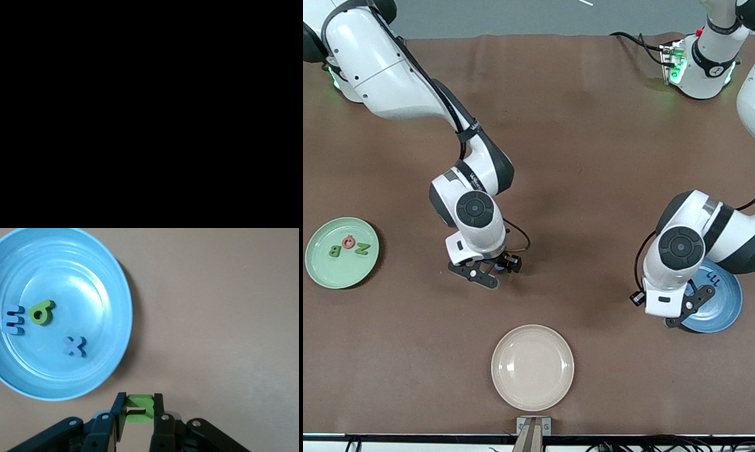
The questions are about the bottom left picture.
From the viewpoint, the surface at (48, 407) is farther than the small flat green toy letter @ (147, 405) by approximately 8.8 cm.
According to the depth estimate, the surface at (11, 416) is 24.8 cm from the camera.
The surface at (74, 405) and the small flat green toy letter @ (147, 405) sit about 13.1 cm from each other.
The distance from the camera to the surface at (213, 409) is 21.6 cm.
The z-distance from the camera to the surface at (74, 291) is 22.0 cm.
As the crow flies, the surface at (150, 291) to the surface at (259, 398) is 17.9 cm.
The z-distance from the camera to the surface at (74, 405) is 23.6 cm.
